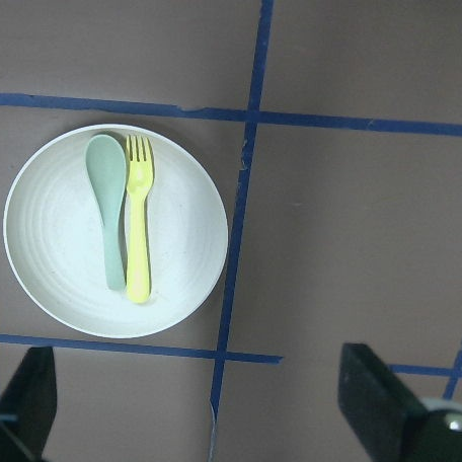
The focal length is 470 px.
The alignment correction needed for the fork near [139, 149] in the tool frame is 3.7 centimeters to the left and 6.5 centimeters up.
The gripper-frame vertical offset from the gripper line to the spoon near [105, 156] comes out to 5.9 centimeters up.
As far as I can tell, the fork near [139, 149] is 40.2 centimeters from the camera.
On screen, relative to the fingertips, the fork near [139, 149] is higher.
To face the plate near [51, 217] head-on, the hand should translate 12.2 centimeters to the left and 0.2 centimeters up.
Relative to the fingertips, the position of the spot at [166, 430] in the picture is lower.
